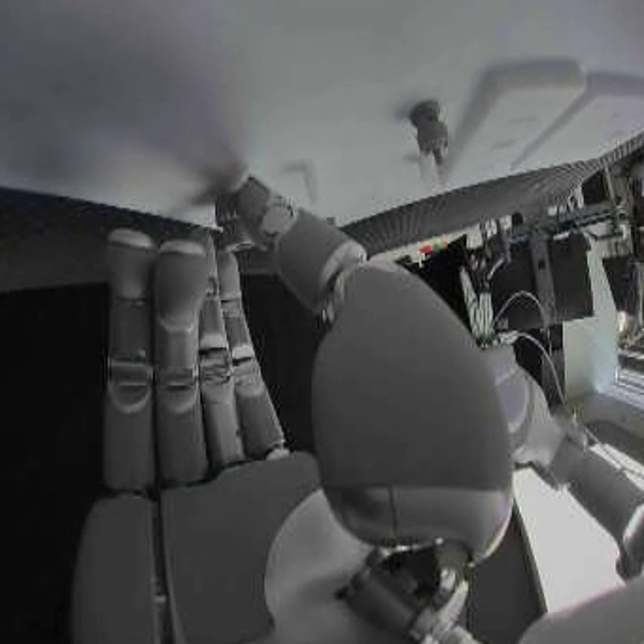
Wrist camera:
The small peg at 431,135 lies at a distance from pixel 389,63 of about 35 millimeters.
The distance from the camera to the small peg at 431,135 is 89 millimeters.
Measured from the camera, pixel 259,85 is 61 millimeters away.
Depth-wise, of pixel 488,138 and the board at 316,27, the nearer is the board at 316,27.
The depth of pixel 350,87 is 72 millimeters.
